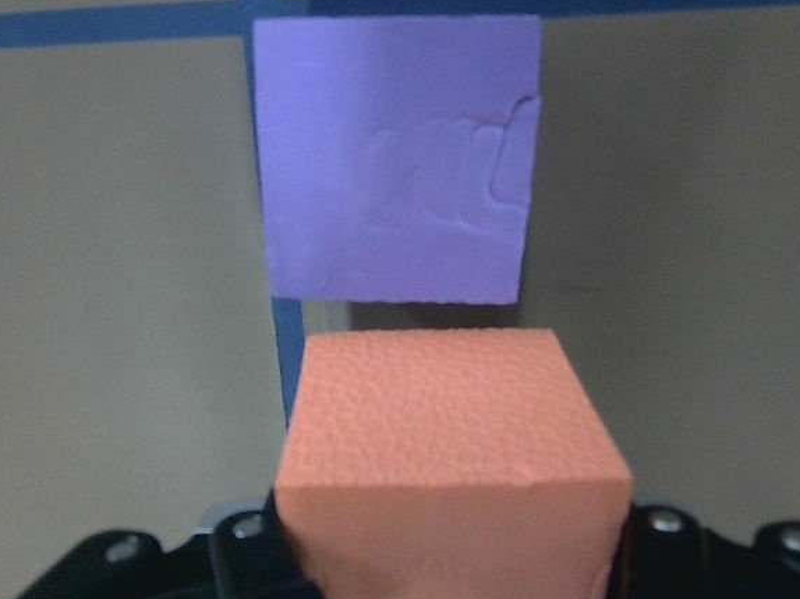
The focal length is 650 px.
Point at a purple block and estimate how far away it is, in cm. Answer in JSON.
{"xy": [397, 121], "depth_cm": 13.8}
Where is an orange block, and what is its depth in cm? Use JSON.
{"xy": [453, 486], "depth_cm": 10.5}
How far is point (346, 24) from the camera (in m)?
0.13
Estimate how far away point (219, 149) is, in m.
0.20
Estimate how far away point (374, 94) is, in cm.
13.6
